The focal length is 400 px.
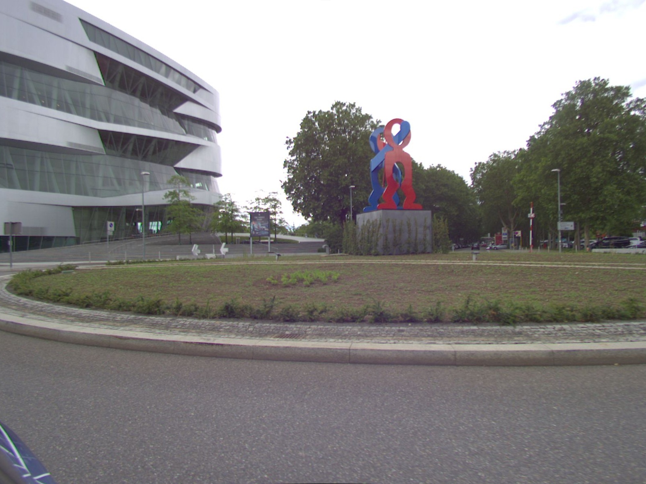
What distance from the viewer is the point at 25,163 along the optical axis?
236 feet

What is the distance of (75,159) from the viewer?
79.7 meters

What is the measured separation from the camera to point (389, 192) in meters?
21.9

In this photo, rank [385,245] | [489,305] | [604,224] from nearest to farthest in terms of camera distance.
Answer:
[489,305]
[385,245]
[604,224]

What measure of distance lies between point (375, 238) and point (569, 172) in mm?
43414

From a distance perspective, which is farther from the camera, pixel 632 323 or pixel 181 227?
pixel 181 227

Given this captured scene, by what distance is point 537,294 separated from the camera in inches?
309

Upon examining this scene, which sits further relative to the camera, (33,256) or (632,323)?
(33,256)

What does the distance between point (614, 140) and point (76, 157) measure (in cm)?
8884

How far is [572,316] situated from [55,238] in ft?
286

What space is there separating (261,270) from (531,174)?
177ft

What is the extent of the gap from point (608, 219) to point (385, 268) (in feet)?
153

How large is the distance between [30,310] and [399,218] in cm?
1650

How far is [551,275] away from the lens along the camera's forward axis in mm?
10414

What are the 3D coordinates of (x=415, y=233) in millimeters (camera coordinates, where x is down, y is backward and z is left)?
(-425, -21325, -4899)

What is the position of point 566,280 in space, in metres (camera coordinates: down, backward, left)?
(0.89, -9.42, -5.75)

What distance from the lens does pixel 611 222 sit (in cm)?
4664

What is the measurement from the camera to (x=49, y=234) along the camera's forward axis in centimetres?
7410

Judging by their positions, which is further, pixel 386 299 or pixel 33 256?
pixel 33 256

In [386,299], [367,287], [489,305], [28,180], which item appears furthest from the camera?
[28,180]

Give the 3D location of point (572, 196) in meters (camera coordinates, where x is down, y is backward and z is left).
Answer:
(-5.26, -47.60, -29.78)

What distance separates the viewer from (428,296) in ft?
26.3

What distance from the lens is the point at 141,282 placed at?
1206 cm
